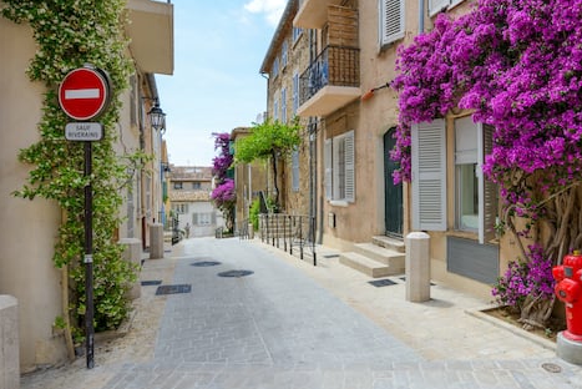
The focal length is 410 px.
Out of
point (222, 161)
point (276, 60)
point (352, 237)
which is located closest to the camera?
point (352, 237)

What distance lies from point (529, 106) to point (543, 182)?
116 cm

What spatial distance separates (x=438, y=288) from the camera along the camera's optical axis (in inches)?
267

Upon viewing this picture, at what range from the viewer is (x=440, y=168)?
687cm

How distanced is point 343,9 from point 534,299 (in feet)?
27.0

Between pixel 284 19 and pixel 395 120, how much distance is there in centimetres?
1067

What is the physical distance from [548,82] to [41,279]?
5.37 m

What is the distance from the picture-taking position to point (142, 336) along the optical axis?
518 centimetres

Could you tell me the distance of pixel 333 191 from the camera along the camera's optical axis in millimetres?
11633

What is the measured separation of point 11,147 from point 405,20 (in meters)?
6.84

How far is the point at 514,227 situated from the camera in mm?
4909

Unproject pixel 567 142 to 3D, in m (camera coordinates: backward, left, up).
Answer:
(-3.64, -2.66, 0.50)

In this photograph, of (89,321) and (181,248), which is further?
(181,248)

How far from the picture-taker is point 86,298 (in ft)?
14.3

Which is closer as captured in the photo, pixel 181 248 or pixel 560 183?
pixel 560 183

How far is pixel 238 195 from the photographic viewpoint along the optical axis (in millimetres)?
26483

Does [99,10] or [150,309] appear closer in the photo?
[99,10]

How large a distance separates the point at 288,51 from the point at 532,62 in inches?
580

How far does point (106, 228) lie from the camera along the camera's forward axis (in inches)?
191

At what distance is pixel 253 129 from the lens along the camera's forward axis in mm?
17068

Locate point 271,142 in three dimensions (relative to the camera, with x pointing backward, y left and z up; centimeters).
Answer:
(-1583, 66, 198)

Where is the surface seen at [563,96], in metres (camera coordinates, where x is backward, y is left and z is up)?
(-3.58, -2.58, 0.92)

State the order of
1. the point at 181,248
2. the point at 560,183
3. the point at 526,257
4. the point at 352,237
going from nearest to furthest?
1. the point at 560,183
2. the point at 526,257
3. the point at 352,237
4. the point at 181,248
